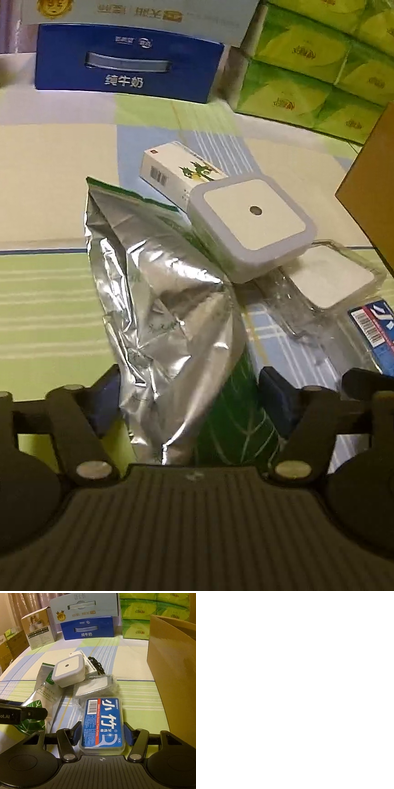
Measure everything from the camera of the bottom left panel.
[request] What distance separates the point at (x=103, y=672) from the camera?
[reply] Roughly 24.3 cm
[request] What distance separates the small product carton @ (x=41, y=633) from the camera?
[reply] Roughly 43.2 cm
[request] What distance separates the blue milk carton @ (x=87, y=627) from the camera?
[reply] Roughly 39.8 cm
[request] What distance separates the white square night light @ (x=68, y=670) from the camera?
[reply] Roughly 19.8 cm
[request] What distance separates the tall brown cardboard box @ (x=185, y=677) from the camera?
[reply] Roughly 9.8 cm
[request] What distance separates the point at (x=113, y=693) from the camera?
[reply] Roughly 17.9 cm
